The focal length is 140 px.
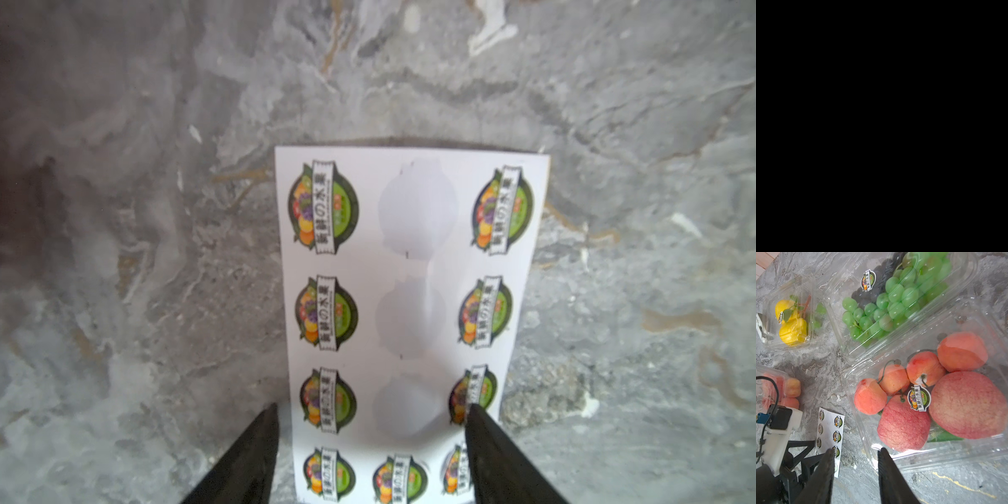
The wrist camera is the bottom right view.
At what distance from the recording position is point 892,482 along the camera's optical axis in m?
0.067

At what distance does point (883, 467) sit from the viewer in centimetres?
8.1

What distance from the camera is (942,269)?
156 mm

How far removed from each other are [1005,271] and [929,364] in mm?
131

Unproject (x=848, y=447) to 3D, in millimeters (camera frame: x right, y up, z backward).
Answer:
(-70, -130, -273)

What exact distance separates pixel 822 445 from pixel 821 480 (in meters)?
0.278

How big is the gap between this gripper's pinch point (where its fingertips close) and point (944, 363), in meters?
0.127

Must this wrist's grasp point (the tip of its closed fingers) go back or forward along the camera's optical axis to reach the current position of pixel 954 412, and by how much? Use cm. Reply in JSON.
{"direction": "forward", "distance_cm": 5.0}

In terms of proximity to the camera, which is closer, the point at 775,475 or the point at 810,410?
the point at 775,475

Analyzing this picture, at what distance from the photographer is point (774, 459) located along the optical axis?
187 mm

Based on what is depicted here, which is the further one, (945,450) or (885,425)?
(945,450)

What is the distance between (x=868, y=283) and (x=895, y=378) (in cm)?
13.6

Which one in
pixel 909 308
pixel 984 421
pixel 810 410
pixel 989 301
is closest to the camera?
pixel 984 421

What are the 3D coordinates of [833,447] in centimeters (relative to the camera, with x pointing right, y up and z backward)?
(-10.7, -13.9, -28.9)

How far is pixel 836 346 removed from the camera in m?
0.294

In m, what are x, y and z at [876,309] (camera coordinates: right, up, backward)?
(-0.010, 0.090, -0.200)

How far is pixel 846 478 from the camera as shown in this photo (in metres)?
0.273

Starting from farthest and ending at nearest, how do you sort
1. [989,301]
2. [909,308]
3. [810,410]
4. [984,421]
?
1. [810,410]
2. [989,301]
3. [909,308]
4. [984,421]

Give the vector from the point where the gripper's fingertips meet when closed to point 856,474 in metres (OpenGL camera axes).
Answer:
(-0.034, -0.120, -0.169)

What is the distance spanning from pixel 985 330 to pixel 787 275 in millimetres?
506

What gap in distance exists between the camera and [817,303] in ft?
1.060

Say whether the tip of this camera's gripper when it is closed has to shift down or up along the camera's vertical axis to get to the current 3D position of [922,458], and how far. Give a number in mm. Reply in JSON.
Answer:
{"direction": "down", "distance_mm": 59}

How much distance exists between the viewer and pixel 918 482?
21.9cm

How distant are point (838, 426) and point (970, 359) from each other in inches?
9.65

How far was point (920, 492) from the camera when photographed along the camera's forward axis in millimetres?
219

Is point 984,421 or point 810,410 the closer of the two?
point 984,421

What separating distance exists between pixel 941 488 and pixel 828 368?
0.890ft
